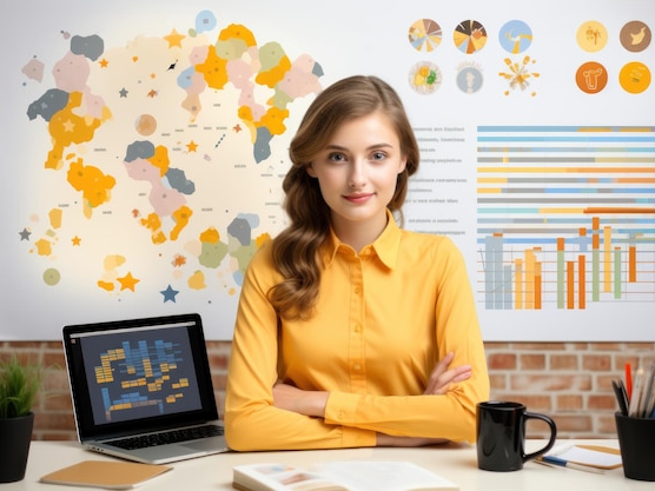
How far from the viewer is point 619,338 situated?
313cm

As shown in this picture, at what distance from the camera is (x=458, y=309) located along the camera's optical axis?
1.99 meters

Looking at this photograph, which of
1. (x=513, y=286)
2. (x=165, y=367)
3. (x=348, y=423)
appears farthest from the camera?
(x=513, y=286)

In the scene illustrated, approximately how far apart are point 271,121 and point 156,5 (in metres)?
0.59

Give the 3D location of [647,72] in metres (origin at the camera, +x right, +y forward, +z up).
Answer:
(1.16, 3.13, 0.63)

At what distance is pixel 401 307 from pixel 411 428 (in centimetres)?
34

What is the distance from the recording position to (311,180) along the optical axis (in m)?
2.14

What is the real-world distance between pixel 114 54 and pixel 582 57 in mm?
1693

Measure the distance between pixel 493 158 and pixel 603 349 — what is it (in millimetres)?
802

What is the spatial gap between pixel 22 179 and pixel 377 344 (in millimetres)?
1758

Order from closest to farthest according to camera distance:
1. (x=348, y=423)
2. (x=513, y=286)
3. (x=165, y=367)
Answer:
(x=348, y=423) < (x=165, y=367) < (x=513, y=286)

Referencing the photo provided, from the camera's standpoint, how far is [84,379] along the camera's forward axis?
2.02 metres

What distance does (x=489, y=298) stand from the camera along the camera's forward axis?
3.15 metres

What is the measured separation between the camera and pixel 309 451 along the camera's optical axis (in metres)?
1.76

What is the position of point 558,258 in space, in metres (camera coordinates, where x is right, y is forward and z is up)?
(0.84, 3.15, -0.05)

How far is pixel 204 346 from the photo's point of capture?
2.23 metres

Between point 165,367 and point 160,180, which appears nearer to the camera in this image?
point 165,367

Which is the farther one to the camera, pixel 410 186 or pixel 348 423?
pixel 410 186

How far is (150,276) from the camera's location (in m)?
3.17

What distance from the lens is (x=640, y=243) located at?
315 cm

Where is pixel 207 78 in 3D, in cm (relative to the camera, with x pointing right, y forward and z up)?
(-43, 317, 61)

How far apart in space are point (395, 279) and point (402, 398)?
331mm

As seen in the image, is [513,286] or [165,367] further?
[513,286]
